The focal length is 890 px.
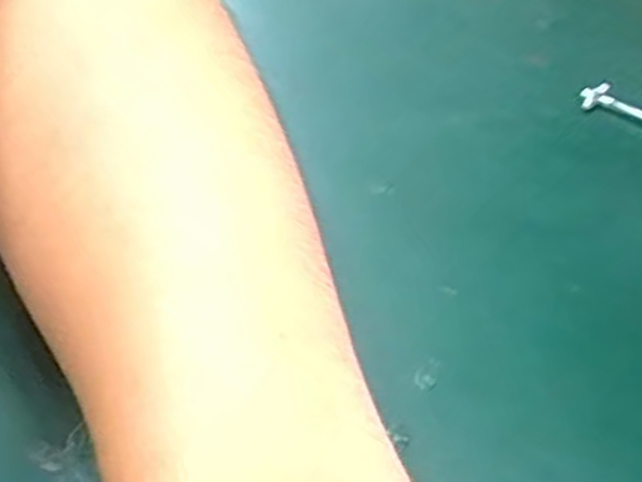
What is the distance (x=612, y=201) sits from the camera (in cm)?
30.1

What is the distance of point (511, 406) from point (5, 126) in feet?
0.486

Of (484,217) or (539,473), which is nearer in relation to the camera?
(539,473)

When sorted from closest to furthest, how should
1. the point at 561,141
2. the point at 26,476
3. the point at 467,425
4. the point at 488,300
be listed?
the point at 26,476 < the point at 467,425 < the point at 488,300 < the point at 561,141

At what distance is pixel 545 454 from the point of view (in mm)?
227

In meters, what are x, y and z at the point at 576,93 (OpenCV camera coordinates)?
(0.100, -0.058, 0.348)

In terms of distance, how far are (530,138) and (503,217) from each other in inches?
1.87

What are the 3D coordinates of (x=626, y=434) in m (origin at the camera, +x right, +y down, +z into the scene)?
(0.080, 0.050, 0.232)

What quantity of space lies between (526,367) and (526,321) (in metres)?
0.016

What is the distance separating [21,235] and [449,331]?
4.65 inches

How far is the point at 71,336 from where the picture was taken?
19.0cm

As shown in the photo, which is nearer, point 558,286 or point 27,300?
point 27,300

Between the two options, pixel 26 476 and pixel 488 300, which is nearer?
pixel 26 476

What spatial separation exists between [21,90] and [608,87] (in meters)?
0.223

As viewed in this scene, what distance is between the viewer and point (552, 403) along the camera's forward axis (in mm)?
236

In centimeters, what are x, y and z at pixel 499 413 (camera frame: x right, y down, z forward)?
(4.7, 4.5, 23.3)

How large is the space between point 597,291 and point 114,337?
0.512 ft

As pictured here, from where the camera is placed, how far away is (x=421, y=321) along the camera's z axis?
25.6 centimetres

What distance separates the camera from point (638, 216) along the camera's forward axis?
0.967 ft

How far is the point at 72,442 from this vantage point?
0.214 meters

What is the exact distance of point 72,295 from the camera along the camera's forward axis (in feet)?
0.617

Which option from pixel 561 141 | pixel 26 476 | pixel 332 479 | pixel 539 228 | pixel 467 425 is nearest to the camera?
pixel 332 479

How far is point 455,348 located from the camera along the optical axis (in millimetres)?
247
